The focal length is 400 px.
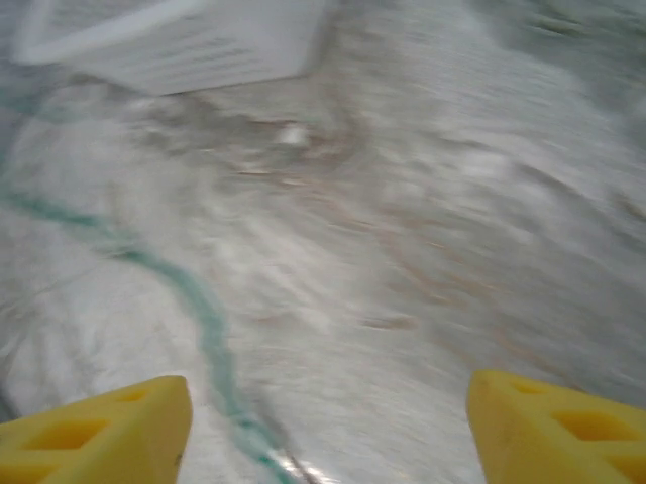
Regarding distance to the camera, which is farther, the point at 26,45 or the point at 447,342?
the point at 26,45

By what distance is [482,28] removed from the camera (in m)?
0.220

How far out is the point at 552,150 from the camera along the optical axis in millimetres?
181

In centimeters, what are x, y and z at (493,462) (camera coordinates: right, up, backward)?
(3.6, -4.6, -8.2)

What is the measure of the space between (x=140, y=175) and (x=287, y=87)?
0.545ft

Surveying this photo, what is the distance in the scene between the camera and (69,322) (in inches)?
13.70

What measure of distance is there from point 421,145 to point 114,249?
277 millimetres

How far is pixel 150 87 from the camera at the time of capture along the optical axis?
0.348 m

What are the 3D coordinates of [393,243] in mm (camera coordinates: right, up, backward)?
(36, -1, -208)

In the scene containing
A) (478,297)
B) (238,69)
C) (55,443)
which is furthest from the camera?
(238,69)

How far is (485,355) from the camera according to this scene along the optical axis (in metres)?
0.169

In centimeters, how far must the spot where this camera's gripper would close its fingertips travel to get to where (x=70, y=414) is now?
5.3

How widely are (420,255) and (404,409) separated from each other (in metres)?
0.073

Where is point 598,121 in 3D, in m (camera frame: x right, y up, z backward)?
(0.122, 0.054, -0.174)

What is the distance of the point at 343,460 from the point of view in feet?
0.611

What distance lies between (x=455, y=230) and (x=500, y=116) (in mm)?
64

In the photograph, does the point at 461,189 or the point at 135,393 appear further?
the point at 461,189

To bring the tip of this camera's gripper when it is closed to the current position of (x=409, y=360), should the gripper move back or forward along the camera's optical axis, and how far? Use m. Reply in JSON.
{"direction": "forward", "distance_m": 0.092}

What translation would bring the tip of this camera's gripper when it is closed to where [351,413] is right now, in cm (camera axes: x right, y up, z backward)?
(1.2, -4.8, -9.8)

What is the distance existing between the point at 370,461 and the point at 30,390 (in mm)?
328

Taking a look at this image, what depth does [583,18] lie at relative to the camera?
0.630ft

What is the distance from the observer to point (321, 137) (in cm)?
25.9

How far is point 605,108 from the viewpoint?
6.88 inches

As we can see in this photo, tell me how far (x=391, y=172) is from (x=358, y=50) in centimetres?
10.1

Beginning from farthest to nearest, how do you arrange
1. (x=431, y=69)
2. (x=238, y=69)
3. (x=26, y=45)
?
(x=26, y=45) → (x=238, y=69) → (x=431, y=69)

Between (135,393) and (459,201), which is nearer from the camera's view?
(135,393)

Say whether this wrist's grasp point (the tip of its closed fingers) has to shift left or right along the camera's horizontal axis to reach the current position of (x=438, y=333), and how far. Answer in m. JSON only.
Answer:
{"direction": "right", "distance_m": 0.052}
